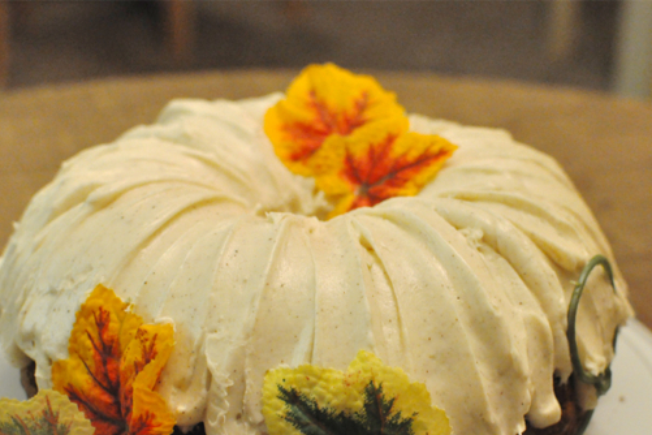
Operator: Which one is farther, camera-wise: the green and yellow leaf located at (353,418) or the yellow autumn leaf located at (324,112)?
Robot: The yellow autumn leaf
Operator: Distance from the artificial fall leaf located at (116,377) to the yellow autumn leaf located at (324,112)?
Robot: About 17.9 cm
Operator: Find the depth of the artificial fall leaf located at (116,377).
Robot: About 48.1 cm
